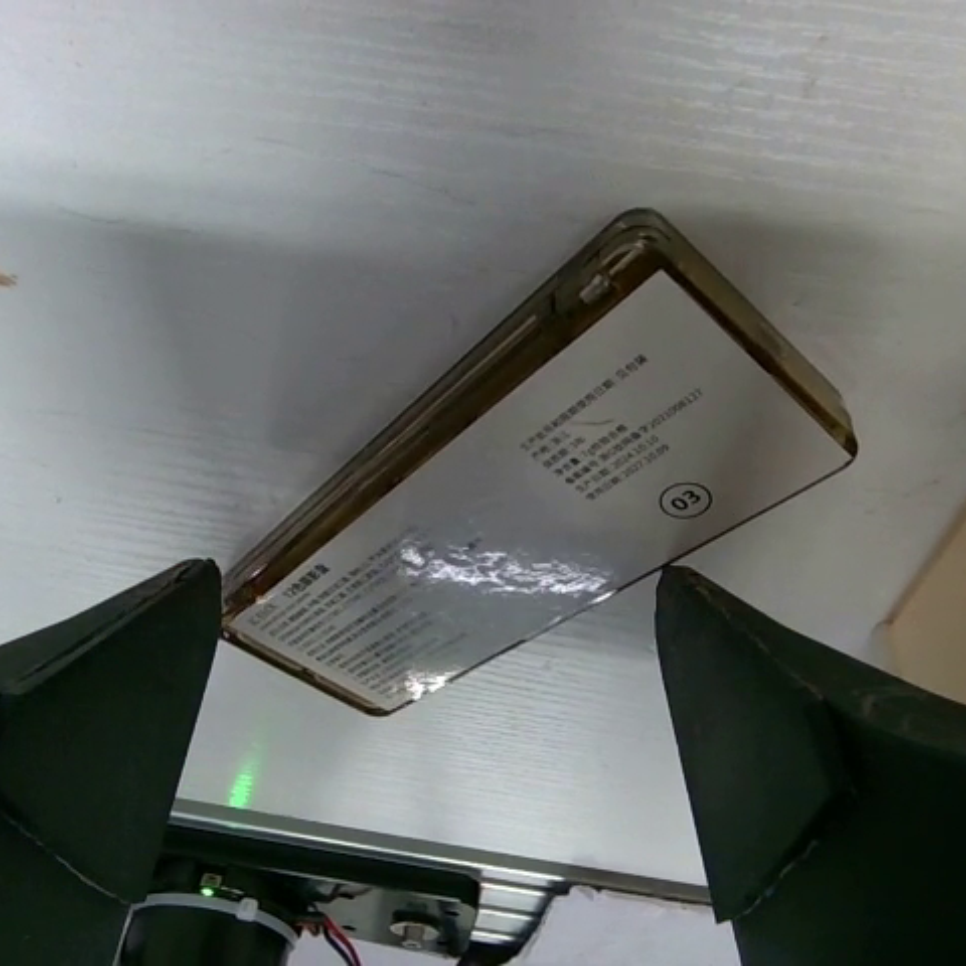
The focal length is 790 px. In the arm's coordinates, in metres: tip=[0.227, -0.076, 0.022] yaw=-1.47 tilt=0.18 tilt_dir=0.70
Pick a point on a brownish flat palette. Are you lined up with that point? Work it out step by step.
Brownish flat palette: pixel (538, 494)
Going straight down, the gripper lands at: (436, 564)
Error right in the image ~ 0.018 m
Error up in the image ~ 0.020 m
Image right, in the arm's axes = (cos(yaw), sin(yaw)) = (cos(-1.47), sin(-1.47)) = (0.101, -0.995)
Image up, in the arm's axes = (-sin(yaw), cos(yaw)) = (0.995, 0.101)
Move = error right * image right + error up * image up = 0.018 * (0.101, -0.995) + 0.020 * (0.995, 0.101) = (0.022, -0.016) m
Target = tip + move = (0.227, -0.076) + (0.022, -0.016) = (0.249, -0.092) m
Distance to move = sqrt(0.022**2 + (-0.016)**2) = 0.027 m
Lined up (within 0.02 m)? 0.027 >= 0.02, so no
